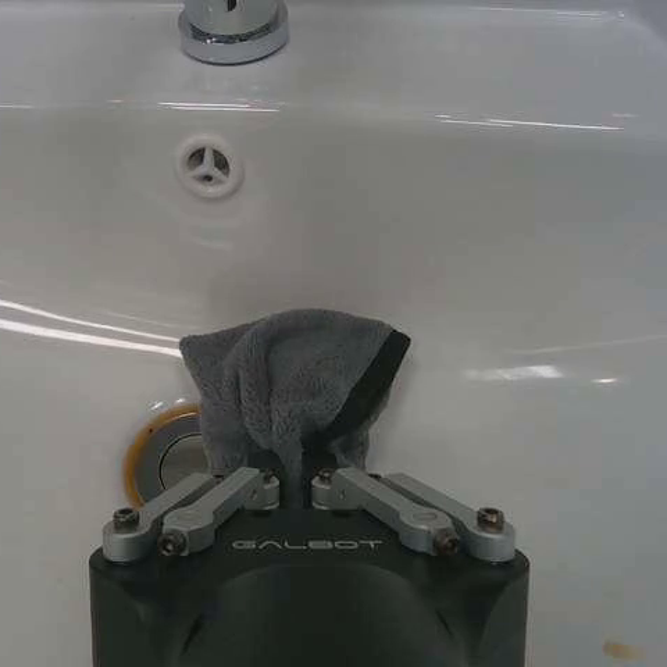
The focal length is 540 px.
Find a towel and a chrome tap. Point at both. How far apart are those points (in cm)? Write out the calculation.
Towel: at (293, 389), depth ≈ 18.7 cm
Chrome tap: at (234, 27), depth ≈ 22.4 cm
Difference across the image ≈ 14.9 cm
Depth difference = 22.4 - 18.7 = 3.7 cm
Total distance = √(difference across the image² + depth difference²) = √(14.9² + 3.7²) = 15.4 cm
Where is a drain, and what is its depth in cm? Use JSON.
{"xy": [159, 455], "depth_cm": 25.6}
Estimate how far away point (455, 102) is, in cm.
20.8
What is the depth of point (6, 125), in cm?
22.9
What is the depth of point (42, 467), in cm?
25.4
